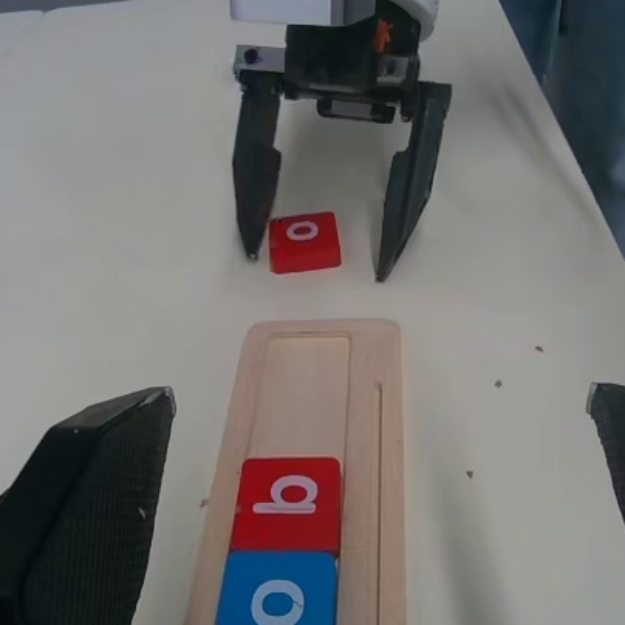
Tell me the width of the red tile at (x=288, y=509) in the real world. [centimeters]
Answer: 2.8 cm.
